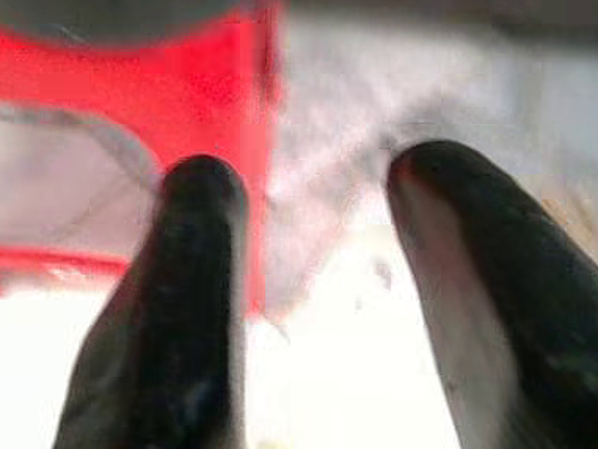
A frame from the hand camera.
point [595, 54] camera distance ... 89.7 cm.
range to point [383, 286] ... 73.3 cm.
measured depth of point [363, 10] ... 86.6 cm.
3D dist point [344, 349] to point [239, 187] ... 62.3 cm.
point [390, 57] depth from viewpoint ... 84.5 cm.
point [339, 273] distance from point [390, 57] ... 30.7 cm.
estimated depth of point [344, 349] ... 70.2 cm.
